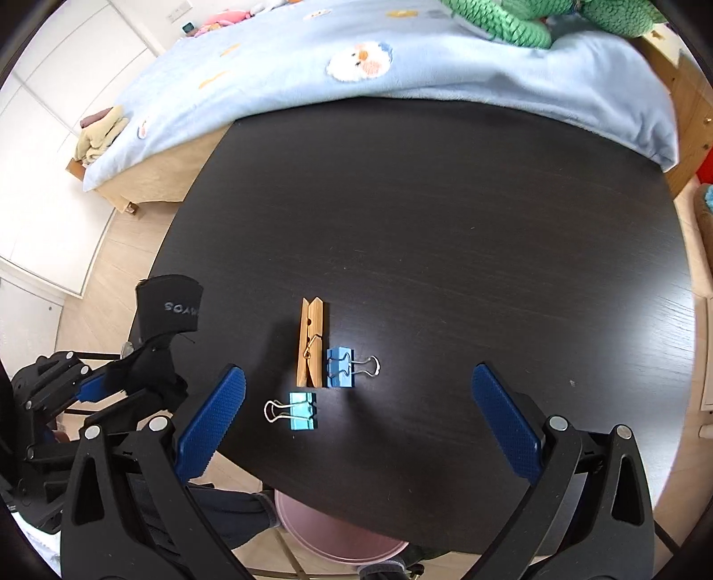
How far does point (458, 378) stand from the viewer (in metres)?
0.152

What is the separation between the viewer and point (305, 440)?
0.538 feet

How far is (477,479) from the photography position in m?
0.127

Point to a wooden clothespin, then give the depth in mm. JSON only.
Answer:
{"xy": [311, 341], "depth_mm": 173}

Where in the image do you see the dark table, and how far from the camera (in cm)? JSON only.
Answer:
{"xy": [445, 214], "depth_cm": 19.0}

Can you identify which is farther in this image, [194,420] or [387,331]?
[387,331]

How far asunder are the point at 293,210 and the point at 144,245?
46.52 inches

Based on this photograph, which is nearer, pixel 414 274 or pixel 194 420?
pixel 194 420

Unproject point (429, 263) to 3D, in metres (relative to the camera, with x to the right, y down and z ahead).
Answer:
(0.050, -0.017, 0.181)

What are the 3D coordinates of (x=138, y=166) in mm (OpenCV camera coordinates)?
(-605, -340, 524)

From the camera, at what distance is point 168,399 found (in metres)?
0.115

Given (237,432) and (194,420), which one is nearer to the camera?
(194,420)

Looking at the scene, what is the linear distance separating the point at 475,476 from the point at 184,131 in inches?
24.22

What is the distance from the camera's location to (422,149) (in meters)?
0.215

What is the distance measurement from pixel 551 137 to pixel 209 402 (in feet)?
1.051

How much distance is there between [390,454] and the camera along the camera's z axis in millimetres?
148

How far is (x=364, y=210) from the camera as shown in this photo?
209mm

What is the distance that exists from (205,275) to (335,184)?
15.1cm

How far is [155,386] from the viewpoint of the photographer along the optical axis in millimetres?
110
